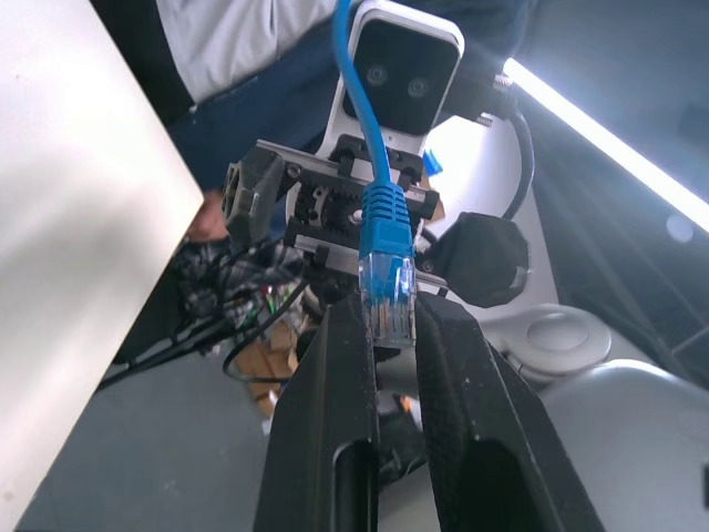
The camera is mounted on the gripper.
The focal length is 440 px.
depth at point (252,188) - 5.7 inches
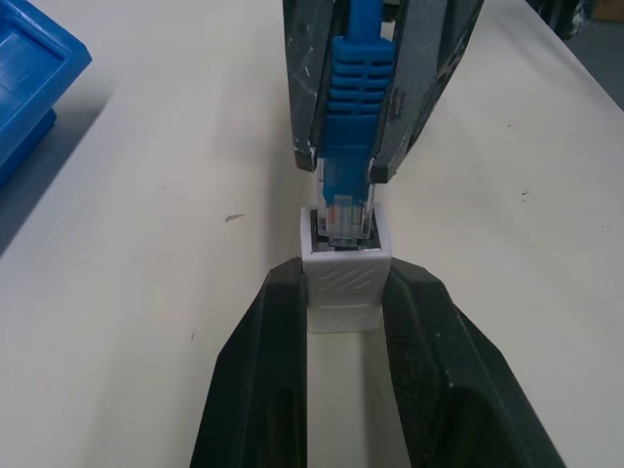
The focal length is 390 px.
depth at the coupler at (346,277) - 3.5 inches
